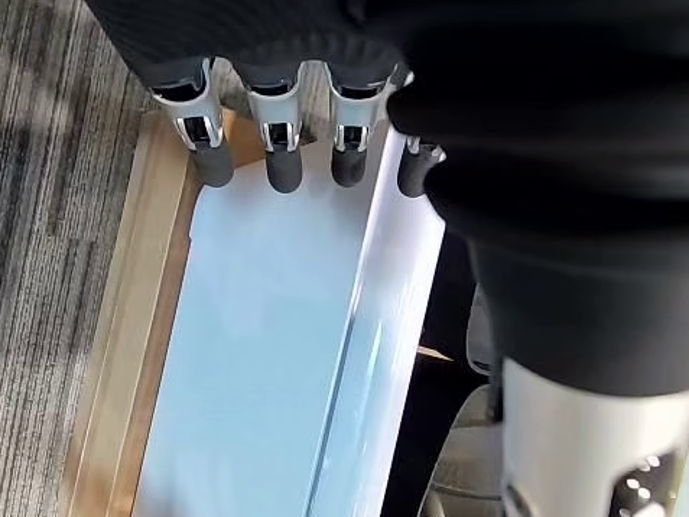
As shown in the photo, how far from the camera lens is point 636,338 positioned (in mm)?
57

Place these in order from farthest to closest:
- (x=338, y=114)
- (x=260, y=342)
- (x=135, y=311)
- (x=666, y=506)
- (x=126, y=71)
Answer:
1. (x=126, y=71)
2. (x=135, y=311)
3. (x=260, y=342)
4. (x=338, y=114)
5. (x=666, y=506)

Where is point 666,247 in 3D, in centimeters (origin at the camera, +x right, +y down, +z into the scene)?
(3.4, -0.1, 5.1)

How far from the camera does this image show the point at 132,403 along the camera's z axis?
0.416 metres

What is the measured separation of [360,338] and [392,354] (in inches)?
0.51

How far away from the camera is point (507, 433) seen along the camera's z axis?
3.08 inches

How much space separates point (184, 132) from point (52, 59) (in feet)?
1.707

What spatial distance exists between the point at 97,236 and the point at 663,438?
0.628 meters

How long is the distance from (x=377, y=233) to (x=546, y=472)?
108 millimetres

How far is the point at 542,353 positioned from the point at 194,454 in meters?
0.334

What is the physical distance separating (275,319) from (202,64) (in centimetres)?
17.7

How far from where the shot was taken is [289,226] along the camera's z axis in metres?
0.274

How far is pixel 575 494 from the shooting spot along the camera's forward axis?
7.1cm

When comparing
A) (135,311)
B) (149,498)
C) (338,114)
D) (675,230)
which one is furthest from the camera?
(135,311)

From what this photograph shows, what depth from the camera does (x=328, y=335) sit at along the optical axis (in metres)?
0.189

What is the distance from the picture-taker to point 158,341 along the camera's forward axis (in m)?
0.419

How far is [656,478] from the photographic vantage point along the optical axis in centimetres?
6.8

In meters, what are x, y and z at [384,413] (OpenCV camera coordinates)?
(0.015, 0.058, 0.168)

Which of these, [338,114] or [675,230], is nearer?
[675,230]

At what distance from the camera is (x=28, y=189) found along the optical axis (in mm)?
517

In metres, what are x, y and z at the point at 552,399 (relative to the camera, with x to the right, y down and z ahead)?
(0.030, 0.020, 0.067)

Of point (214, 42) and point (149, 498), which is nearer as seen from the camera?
point (214, 42)
